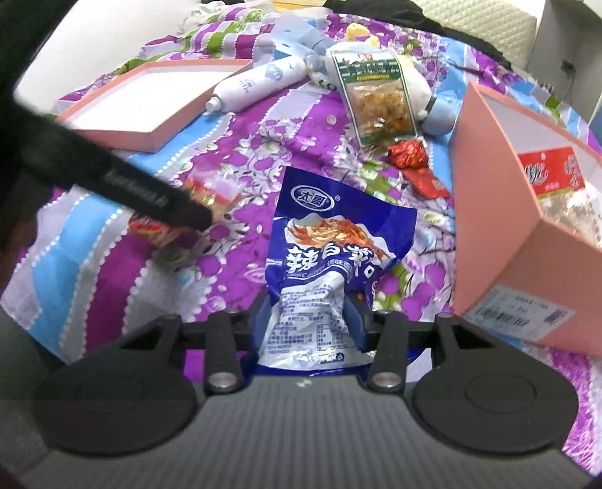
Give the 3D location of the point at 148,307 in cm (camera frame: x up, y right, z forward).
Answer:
(-5.8, -12.4, 18.9)

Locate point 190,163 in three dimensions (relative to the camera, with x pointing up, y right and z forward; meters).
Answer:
(0.084, -0.137, 0.306)

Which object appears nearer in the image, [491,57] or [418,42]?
[418,42]

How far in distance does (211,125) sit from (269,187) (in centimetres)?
17.8

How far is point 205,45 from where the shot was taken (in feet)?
2.154

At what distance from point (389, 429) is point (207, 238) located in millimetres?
220

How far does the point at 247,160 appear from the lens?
12.76 inches

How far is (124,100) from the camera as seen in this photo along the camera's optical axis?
0.445 metres

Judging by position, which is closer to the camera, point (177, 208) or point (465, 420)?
point (465, 420)

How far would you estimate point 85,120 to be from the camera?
39.3 cm

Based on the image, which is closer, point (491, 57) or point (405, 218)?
point (405, 218)

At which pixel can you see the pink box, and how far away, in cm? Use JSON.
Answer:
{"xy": [500, 210], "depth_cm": 16.7}

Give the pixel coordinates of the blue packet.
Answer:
[331, 263]

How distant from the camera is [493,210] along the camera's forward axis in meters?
0.181

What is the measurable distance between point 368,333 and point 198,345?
60 millimetres

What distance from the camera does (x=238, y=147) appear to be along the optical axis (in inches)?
13.28

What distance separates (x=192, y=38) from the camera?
0.696 metres

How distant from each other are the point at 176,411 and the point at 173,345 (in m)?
0.030

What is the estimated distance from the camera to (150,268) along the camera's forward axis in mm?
206
